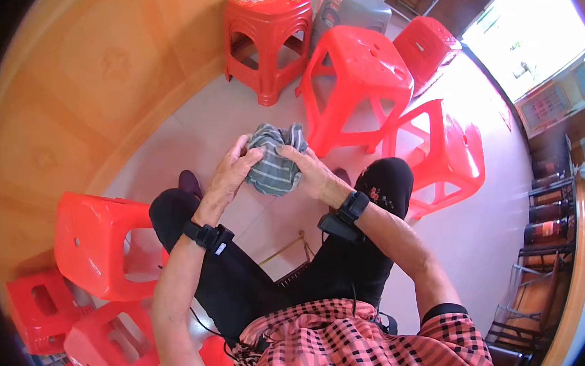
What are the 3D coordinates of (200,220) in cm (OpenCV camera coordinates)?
(-14.1, 5.7, 30.4)

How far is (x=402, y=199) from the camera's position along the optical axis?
38.0 cm

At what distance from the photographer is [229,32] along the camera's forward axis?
0.684 m

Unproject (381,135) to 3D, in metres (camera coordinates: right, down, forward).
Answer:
(0.368, -0.197, 0.819)

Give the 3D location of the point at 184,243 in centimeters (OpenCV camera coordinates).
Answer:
(-16.5, 9.2, 28.6)

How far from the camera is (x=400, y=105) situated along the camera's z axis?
633 mm

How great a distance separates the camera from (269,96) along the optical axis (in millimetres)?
911

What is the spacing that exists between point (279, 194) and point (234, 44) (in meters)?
0.948

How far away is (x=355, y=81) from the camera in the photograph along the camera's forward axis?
1.803 feet

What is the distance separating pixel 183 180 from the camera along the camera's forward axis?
0.801 metres

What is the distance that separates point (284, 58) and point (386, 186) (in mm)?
796

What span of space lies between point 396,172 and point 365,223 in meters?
0.135

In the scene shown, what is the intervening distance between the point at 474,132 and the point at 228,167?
31.28 inches

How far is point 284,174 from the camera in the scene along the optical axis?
353mm

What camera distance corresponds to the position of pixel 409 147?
972 millimetres

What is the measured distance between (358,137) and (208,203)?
66.4cm

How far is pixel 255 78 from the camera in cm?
81.6
